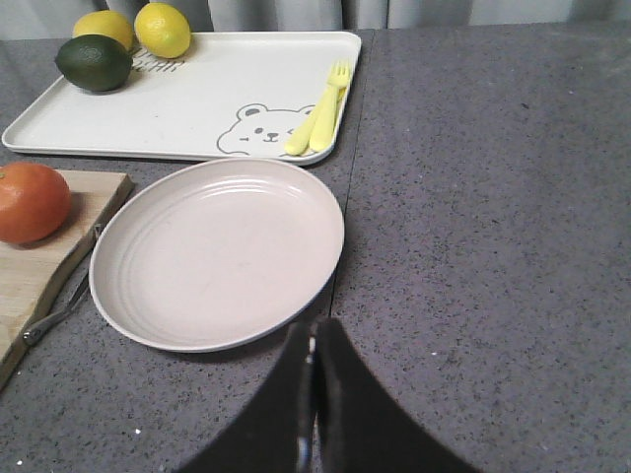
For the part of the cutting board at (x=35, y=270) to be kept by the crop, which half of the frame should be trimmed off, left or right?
right
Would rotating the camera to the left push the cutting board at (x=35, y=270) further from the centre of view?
no
